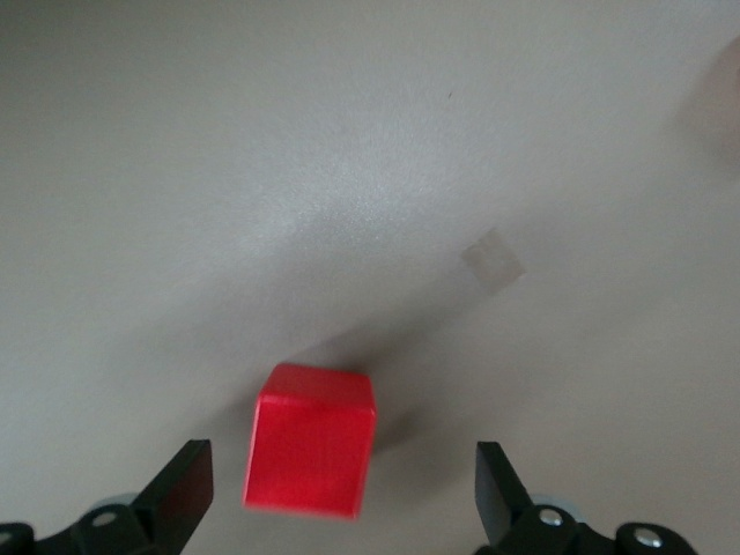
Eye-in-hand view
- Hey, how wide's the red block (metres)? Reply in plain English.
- 0.049 meters, roughly.
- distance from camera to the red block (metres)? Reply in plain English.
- Somewhere near 0.184 meters.
